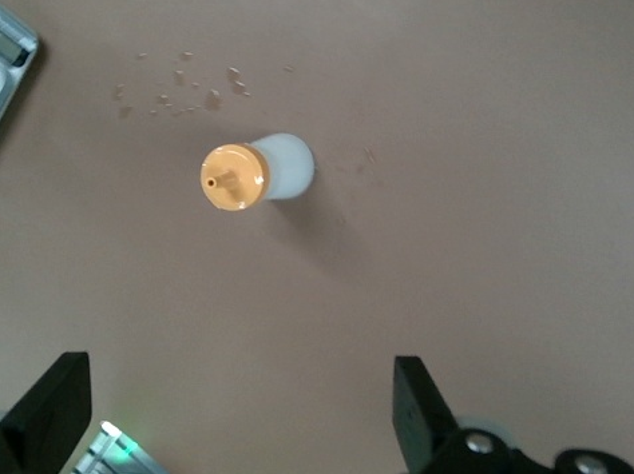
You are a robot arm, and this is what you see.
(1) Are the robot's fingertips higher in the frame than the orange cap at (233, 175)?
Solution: no
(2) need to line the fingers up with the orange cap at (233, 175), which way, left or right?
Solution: left
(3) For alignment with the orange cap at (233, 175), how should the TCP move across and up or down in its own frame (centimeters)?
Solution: 2.3 left; 3.4 up
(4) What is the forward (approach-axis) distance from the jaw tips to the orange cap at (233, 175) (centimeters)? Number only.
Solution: 24.6
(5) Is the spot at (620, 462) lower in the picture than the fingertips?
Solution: yes
